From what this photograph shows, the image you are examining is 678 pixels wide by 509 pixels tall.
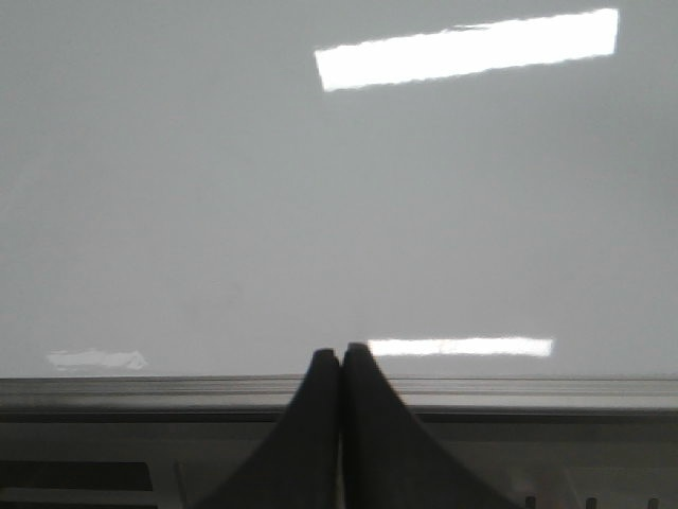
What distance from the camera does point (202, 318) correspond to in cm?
32.5

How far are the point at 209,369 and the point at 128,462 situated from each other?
0.417 ft

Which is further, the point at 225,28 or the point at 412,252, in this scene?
the point at 225,28

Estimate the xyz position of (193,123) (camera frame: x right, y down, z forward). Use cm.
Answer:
(-10.2, -8.1, 35.4)

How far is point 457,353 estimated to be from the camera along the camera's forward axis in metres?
0.300

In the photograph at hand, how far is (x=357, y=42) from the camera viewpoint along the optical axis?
342 mm

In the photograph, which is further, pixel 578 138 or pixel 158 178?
pixel 158 178

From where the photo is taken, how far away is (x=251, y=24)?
14.05 inches

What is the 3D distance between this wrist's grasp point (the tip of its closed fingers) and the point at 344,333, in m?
0.195

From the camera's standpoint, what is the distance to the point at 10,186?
1.209ft

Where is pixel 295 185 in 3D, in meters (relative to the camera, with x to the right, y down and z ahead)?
(-0.031, -0.037, 0.333)

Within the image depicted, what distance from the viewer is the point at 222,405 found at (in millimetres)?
308

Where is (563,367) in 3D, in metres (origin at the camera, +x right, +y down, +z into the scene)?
(0.122, 0.069, 0.290)

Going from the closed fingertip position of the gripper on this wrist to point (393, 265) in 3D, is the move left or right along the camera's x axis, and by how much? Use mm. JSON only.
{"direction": "right", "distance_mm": 30}

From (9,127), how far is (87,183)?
8.2cm

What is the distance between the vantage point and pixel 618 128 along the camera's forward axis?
30.8cm

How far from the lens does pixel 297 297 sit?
1.047 feet

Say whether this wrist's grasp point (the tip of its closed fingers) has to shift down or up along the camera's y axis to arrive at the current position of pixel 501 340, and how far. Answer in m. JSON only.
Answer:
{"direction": "down", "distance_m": 0.024}

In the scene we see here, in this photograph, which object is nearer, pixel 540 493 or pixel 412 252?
pixel 412 252

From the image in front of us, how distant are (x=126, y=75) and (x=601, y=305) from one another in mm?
344

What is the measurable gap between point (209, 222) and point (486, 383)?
0.647ft

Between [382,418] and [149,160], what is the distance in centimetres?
31.5

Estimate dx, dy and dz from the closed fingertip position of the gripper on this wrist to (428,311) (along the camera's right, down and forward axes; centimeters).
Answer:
(5.0, 0.8, 18.9)

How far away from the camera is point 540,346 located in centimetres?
29.4

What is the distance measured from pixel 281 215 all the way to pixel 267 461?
0.265m
